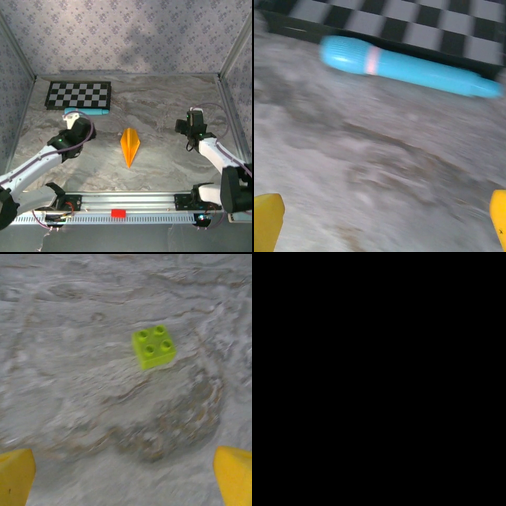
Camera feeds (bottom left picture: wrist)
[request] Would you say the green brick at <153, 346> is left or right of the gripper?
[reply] Right
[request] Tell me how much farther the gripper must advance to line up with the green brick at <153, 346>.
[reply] 10.8 centimetres
